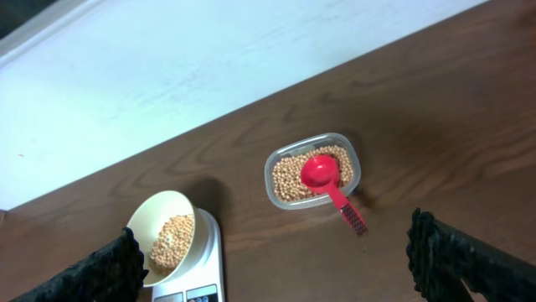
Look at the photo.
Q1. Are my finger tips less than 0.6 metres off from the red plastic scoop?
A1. yes

